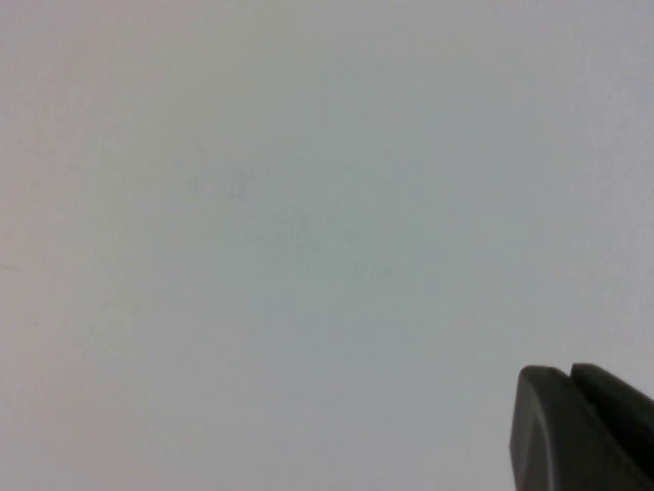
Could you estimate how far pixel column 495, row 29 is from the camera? 35.5cm
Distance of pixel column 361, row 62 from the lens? 36.1cm
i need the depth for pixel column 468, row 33 35.5cm
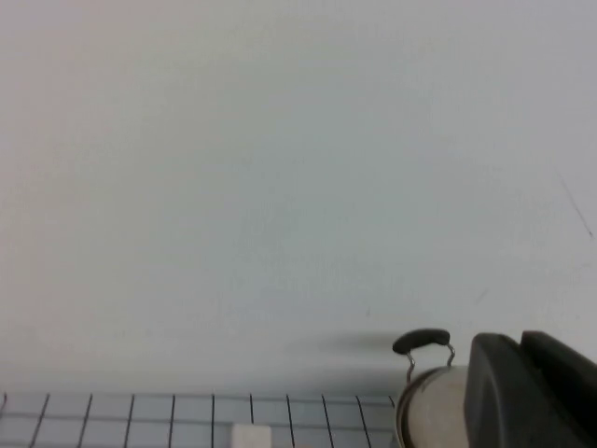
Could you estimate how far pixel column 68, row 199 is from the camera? 57.6cm
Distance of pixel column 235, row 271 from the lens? 64.6cm
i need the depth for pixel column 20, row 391 70.5cm
